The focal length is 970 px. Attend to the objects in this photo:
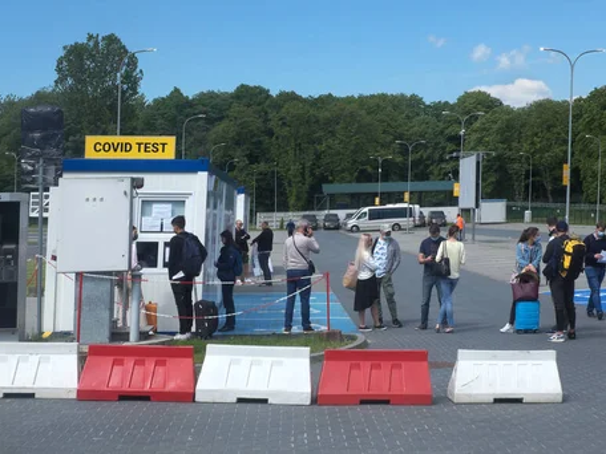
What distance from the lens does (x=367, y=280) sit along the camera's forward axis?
16512 millimetres

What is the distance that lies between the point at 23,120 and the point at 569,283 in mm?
8977

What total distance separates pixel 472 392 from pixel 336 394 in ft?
4.72

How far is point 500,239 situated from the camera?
198ft

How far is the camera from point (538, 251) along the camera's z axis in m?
16.8

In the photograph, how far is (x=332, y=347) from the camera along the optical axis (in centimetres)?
1393

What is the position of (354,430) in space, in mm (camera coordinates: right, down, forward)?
(469, 1873, 8934)

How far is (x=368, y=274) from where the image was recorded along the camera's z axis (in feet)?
54.1

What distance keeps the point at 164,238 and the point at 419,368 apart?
23.8 feet

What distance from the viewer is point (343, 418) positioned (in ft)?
31.3

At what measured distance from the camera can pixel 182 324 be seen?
14.8 metres

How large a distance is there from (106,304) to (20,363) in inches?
134

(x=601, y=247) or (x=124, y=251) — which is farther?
(x=601, y=247)

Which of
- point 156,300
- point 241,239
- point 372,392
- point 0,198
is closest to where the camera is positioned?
point 372,392

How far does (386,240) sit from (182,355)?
280 inches

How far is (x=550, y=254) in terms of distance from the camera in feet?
51.0

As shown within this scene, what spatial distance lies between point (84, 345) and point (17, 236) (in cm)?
179

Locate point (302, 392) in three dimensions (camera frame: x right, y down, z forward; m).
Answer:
(-0.01, 1.74, 10.21)

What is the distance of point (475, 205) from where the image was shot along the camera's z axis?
52.4m

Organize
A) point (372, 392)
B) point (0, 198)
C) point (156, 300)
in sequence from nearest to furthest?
point (372, 392)
point (0, 198)
point (156, 300)

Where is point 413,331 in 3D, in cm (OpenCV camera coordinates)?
(193, 181, 1692)

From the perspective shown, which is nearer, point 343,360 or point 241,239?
point 343,360

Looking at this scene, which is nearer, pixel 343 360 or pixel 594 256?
pixel 343 360
